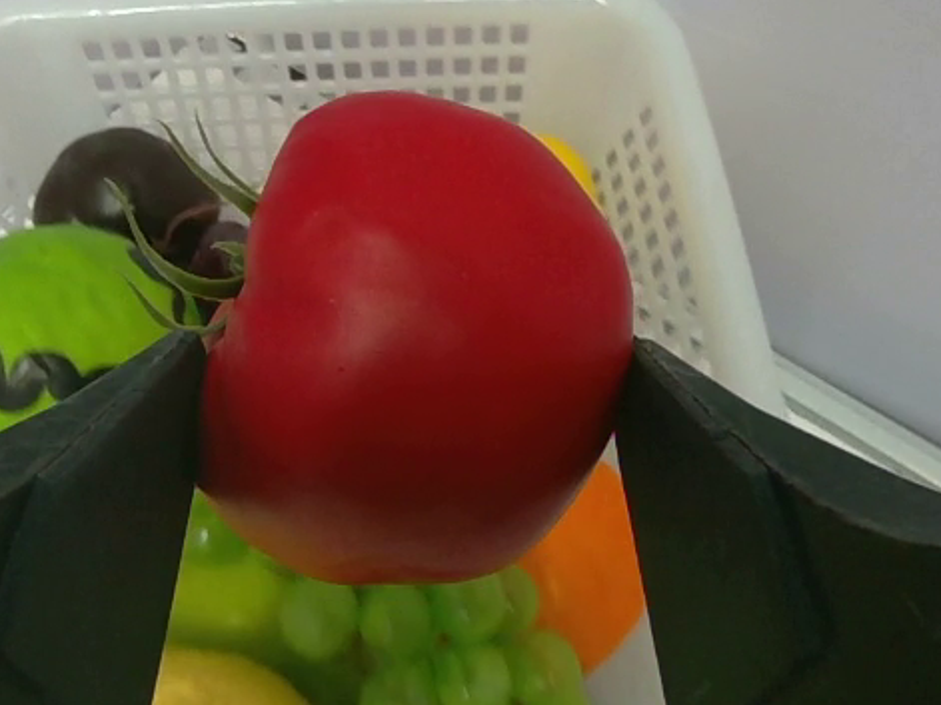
Input: For someone facing the camera, would it be right to tell them the orange fruit at <586, 572> is on their right compared to the red tomato at <414, 332>?
Output: no
Input: Laying a cloth over one half of the frame, right or left, which half leaves the black squiggle at <0, 386> covered?
Output: left
Input: If you stuck a marker halfway between the orange fruit at <586, 572> and the red tomato at <414, 332>, which side of the marker would the red tomato at <414, 332> be on, right or left?
Output: left
Input: Suppose a person claims the red tomato at <414, 332> is farther from the lens than the black squiggle at <0, 386>. Is that person wrong or right?
Output: wrong
